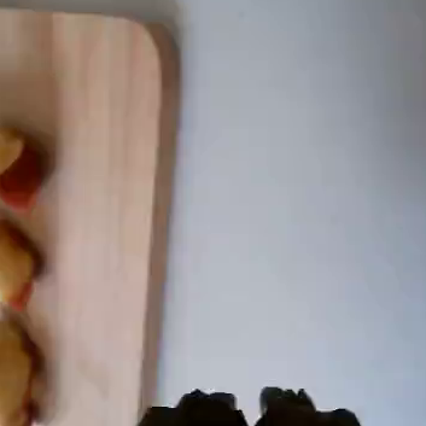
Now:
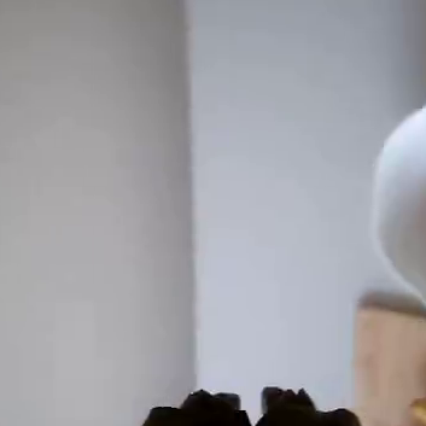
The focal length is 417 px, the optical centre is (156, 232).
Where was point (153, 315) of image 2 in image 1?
out of view
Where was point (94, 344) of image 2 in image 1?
out of view
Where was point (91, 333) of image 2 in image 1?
out of view
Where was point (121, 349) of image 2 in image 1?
out of view
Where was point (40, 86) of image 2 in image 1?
out of view
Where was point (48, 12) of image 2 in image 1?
out of view
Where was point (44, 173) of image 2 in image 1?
out of view
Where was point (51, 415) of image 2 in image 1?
out of view
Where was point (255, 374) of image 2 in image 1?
out of view
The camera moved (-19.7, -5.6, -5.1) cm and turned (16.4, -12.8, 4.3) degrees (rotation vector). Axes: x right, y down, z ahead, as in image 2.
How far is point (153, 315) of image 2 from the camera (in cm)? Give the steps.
Match in image 1: out of view, so can't triangulate
Estimated depth ≈ 43.8 cm
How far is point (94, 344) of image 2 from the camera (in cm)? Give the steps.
Match in image 1: out of view, so can't triangulate
Estimated depth ≈ 42.1 cm
